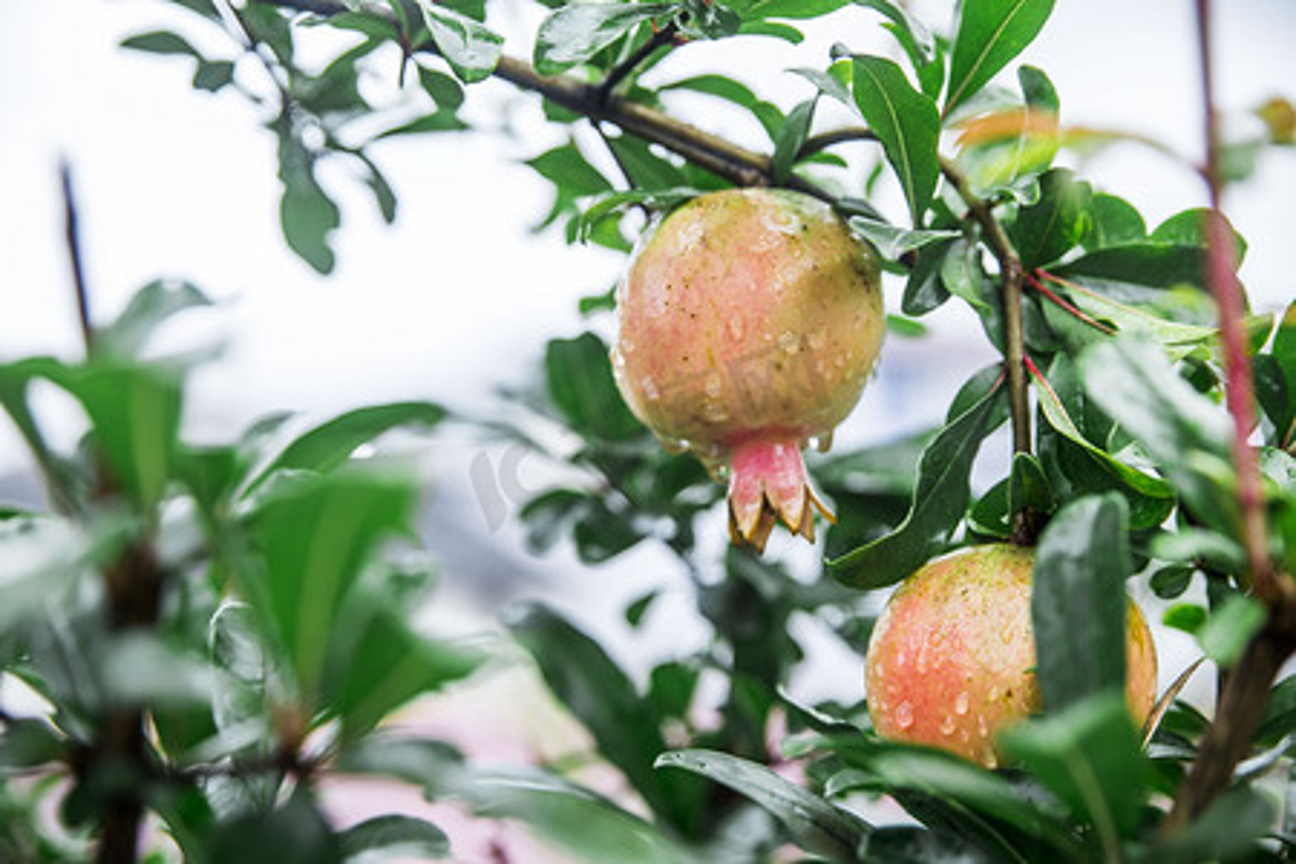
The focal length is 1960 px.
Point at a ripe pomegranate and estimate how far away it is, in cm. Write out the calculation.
Position in the image: (750, 344)
Edges: (747, 191), (758, 548)
Span in the image = sqrt((758 - 747)**2 + (548 - 191)**2) = 357 px
Actual span ~ 9.8 cm
Depth = focal length * actual span / span in the image = 1960 * 9.8 / 357 = 53.8 cm
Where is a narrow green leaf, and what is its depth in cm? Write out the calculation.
Position in the image: (321, 560)
Edges: (298, 686), (358, 473)
Span in the image = sqrt((358 - 298)**2 + (686 - 473)**2) = 221 px
Actual span ~ 4.3 cm
Depth = focal length * actual span / span in the image = 1960 * 4.3 / 221 = 38.1 cm
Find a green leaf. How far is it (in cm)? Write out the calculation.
Position in the image: (963, 793)
Edges: (816, 747), (1078, 848)
Span in the image = sqrt((1078 - 816)**2 + (848 - 747)**2) = 281 px
Actual span ~ 6.0 cm
Depth = focal length * actual span / span in the image = 1960 * 6.0 / 281 = 41.9 cm
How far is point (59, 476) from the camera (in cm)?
40.1
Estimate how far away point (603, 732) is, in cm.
65.2
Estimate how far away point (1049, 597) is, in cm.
43.3
